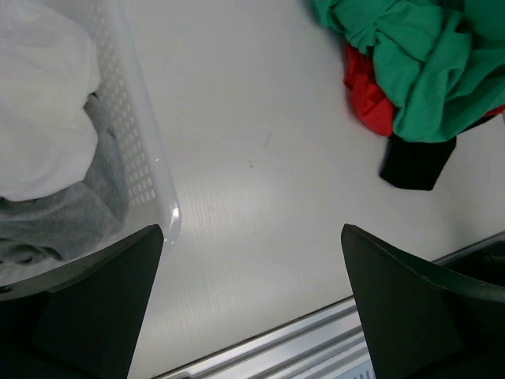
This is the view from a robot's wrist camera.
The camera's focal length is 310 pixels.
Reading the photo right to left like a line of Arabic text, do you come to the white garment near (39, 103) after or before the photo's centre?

after

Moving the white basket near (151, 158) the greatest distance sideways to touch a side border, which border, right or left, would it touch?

right

